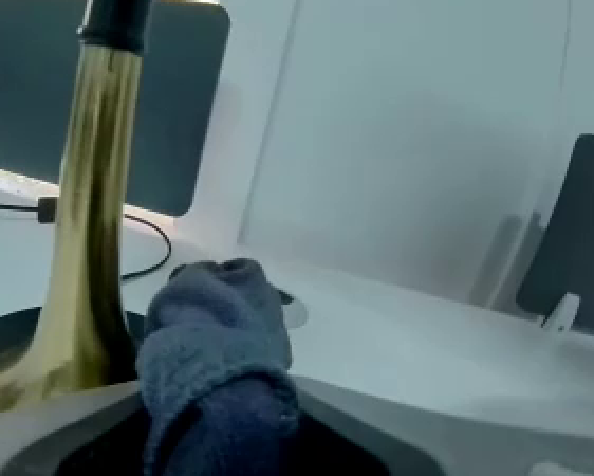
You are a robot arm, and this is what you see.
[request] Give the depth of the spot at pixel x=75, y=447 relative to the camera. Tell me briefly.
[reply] 2.2 in or so.
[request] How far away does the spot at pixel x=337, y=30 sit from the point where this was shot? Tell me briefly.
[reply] The spot at pixel x=337, y=30 sits about 15.4 in away.
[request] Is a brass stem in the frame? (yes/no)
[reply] Yes.
